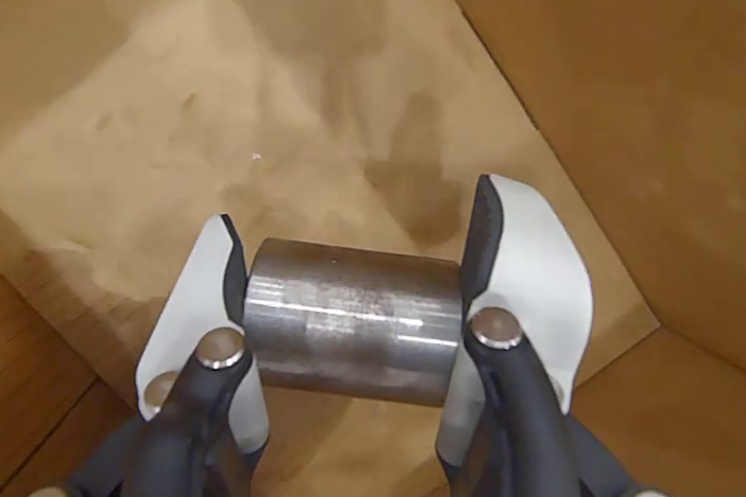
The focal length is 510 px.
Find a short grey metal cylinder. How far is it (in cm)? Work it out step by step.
Location: (333, 321)
Endpoints: (343, 393), (361, 250)
Span in the image = √((361 − 343)² + (393 − 250)²) = 144 px
Physical span ≈ 3.1 cm
Distance = focal length × physical span / span in the image = 510 × 3.1 / 144 = 11.0 cm
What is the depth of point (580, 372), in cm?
24.3
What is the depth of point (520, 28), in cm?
17.0
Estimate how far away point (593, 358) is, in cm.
24.2
